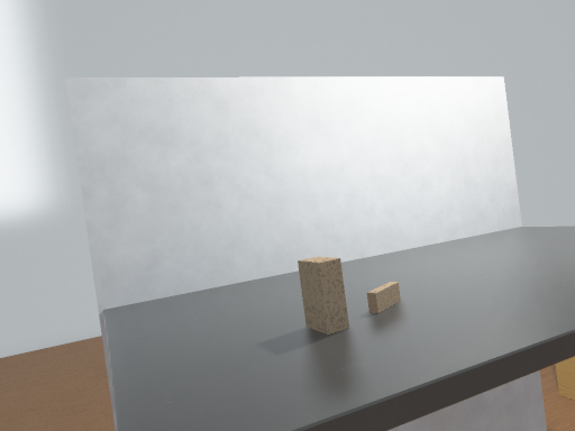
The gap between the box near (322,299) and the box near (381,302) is 7 cm.
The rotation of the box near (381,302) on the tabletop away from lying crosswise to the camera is 50 degrees.
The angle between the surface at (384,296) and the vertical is 1 degree.
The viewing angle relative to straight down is 89 degrees.
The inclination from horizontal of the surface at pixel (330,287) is 90 degrees.
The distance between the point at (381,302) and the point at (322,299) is 13 cm.
